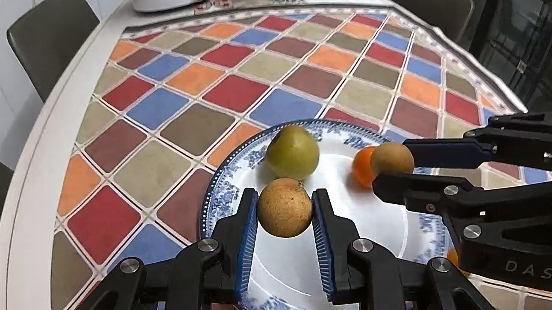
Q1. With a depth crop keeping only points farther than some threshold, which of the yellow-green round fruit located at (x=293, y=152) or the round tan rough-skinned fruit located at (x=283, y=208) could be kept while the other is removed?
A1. the yellow-green round fruit

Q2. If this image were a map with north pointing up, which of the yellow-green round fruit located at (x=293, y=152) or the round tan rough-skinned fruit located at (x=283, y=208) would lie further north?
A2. the yellow-green round fruit

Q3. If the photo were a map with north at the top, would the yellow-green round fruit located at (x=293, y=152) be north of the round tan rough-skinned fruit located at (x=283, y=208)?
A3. yes

